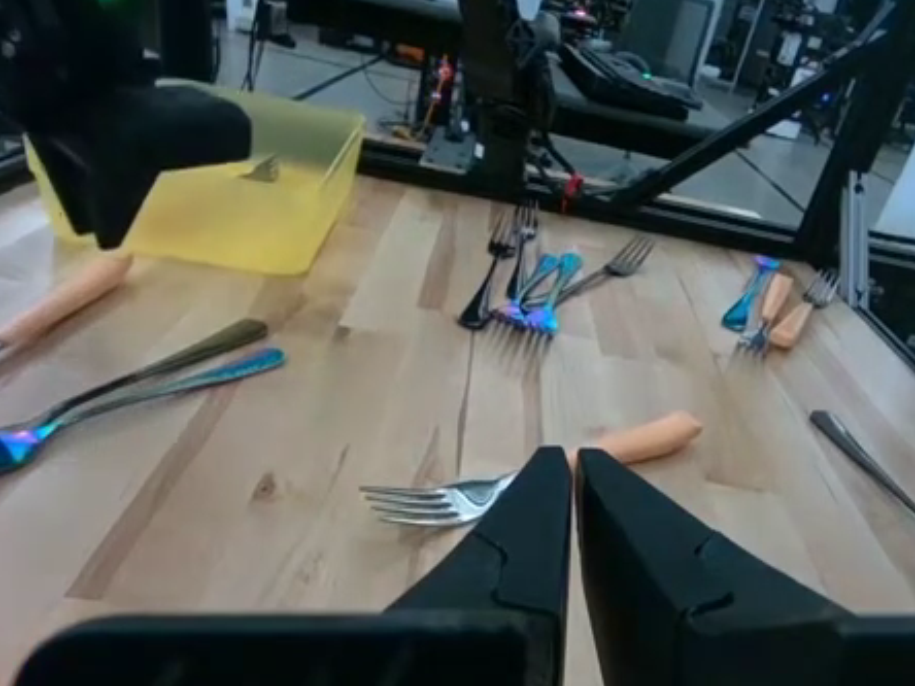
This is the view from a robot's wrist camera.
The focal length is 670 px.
If the iridescent blue-teal fork located at x=1, y=452 were pushed sideways until it fit snugly against the dark fork located at x=472, y=320, which way would it travel in the photo, left or right?
right
If the true camera distance of the dark fork located at x=472, y=320 were mistakenly recorded as the distance of the iridescent blue-teal fork located at x=1, y=452, would the recorded value for the iridescent blue-teal fork located at x=1, y=452 be too high or too low?
too high
From the camera's view, which side of the dark fork located at x=472, y=320 should you push, left or right, to slide it away from the iridescent blue-teal fork located at x=1, y=452?
left
Which would a lidar pulse from the camera bounce back from later: the dark fork located at x=472, y=320 or the iridescent blue-teal fork located at x=1, y=452?
the dark fork
